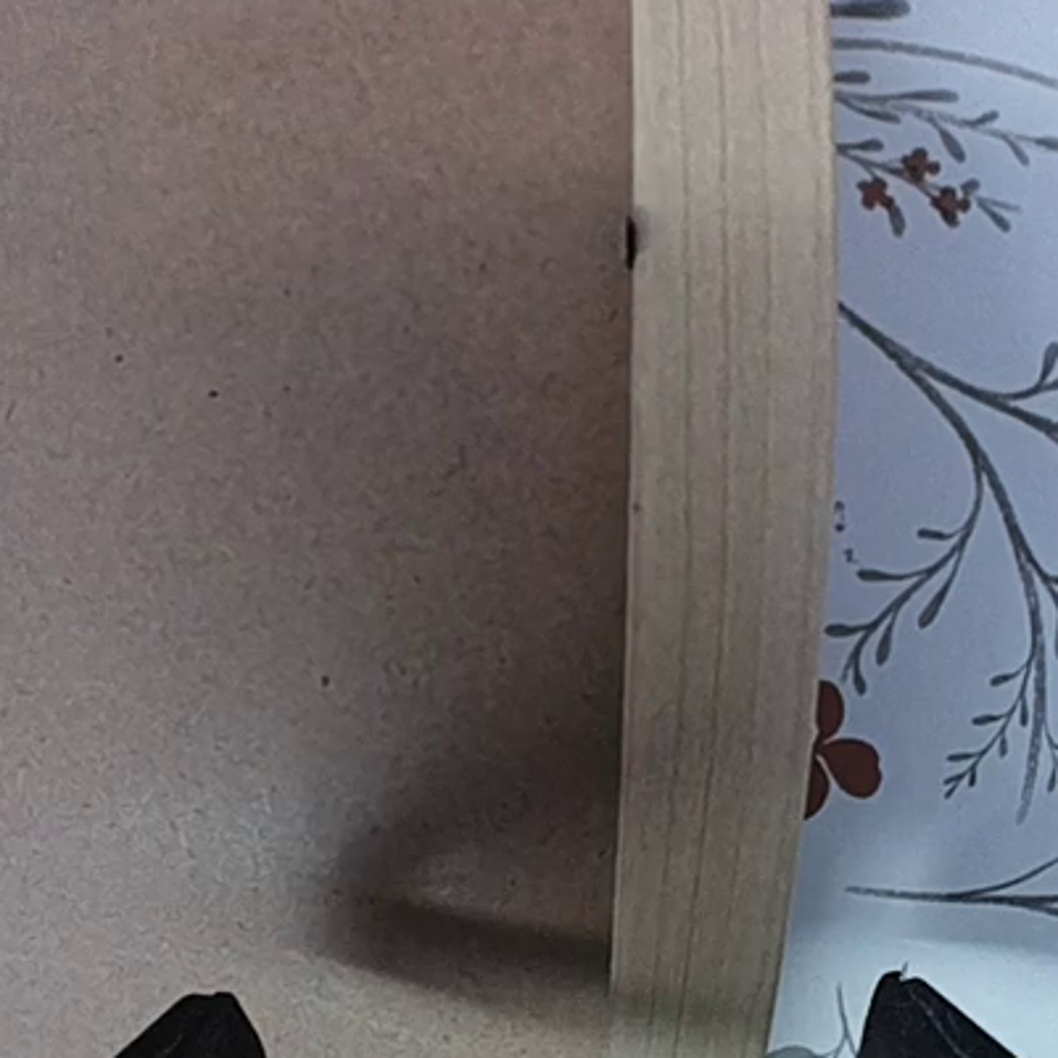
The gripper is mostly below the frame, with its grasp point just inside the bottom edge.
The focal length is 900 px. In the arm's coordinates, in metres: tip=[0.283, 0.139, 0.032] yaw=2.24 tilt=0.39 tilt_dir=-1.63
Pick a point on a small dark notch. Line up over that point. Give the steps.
Small dark notch: pixel (631, 228)
Spot straight below the gripper: (567, 1014)
Error right in the image ≈ 0.008 m
Error up in the image ≈ 0.086 m
Image right, in the arm's axes = (cos(yaw), sin(yaw)) = (cos(2.24), sin(2.24)) = (-0.620, 0.784)
Image up, in the arm's axes = (-sin(yaw), cos(yaw)) = (-0.784, -0.620)
Move = error right · image right + error up · image up = 0.008 · (-0.620, 0.784) + 0.086 · (-0.784, -0.620) = (-0.072, -0.047) m
Target = tip + move = (0.283, 0.139) + (-0.072, -0.047) = (0.211, 0.092) m
Length of the move = √((-0.072)² + (-0.047)²) = 0.086 m
Lined up to begin with (within 0.02 m)? 0.086 ≥ 0.02, so no
